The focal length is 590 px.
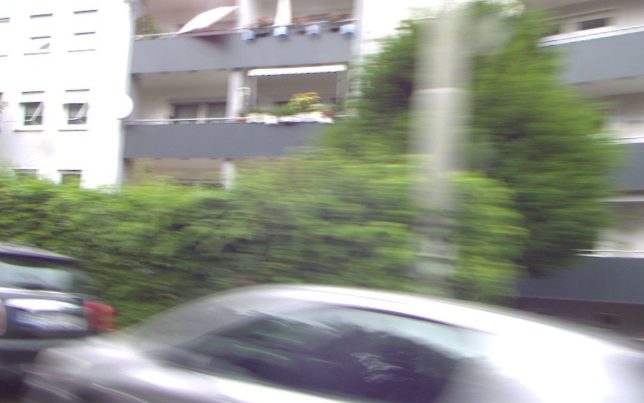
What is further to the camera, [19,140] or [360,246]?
[19,140]

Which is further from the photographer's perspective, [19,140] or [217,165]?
[19,140]

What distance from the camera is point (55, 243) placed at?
10.8 metres

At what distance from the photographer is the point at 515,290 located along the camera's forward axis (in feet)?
51.4

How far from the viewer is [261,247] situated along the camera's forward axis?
8187mm

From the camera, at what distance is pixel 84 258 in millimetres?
10556

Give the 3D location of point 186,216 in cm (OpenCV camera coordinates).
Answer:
(-211, 25, 925)

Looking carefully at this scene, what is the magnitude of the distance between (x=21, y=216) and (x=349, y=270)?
23.9 ft

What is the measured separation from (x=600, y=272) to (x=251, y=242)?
1013 cm

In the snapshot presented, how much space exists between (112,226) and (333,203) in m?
4.46

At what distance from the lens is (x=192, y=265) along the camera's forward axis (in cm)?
910

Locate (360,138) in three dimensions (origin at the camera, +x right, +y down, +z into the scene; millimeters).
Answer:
(666, -1030, 10312)

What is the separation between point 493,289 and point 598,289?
922 cm

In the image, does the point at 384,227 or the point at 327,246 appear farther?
the point at 327,246

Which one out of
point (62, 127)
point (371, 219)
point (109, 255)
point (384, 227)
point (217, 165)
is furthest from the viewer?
point (62, 127)

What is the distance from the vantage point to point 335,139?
36.6 ft

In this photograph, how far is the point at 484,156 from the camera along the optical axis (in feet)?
30.7

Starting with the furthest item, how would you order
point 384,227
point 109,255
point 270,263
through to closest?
point 109,255 → point 270,263 → point 384,227

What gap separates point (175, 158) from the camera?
1912 cm

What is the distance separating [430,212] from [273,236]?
7.38ft

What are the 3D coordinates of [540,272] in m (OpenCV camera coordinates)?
(4.10, 1.27, 10.84)

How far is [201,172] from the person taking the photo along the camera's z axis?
20.6m

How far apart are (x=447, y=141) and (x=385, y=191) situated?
0.94 m
